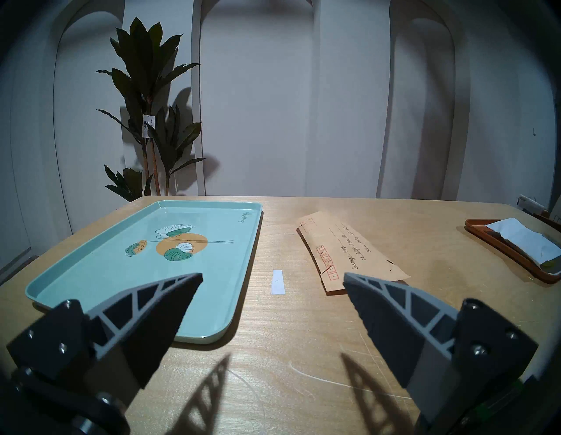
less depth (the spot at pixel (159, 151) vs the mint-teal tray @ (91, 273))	the mint-teal tray @ (91, 273)
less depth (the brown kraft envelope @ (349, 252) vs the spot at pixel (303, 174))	the brown kraft envelope @ (349, 252)
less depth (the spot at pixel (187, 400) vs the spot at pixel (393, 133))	the spot at pixel (187, 400)
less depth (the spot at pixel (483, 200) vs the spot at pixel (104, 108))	the spot at pixel (104, 108)
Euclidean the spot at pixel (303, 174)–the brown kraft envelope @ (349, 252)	1.44 meters
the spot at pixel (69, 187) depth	1.51 meters
